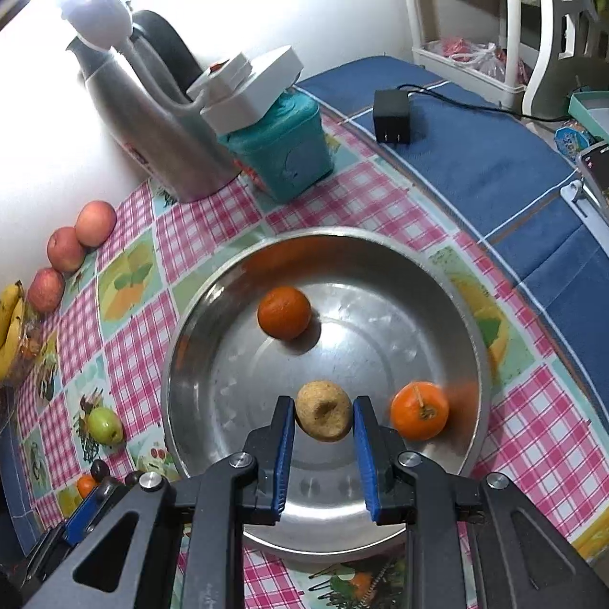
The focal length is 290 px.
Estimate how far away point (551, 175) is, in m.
0.209
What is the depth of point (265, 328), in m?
0.210
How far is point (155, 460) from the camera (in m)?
0.232
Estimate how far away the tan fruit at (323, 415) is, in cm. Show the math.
True span ≈ 2.8 cm
Opposite edges: (322, 380), (325, 441)
Span in pixels = sqrt((325 - 322)^2 + (441 - 380)^2) = 61 px
Distance from the camera = focal length * true span / span in pixels = 290 * 2.8 / 61 = 13.3 cm
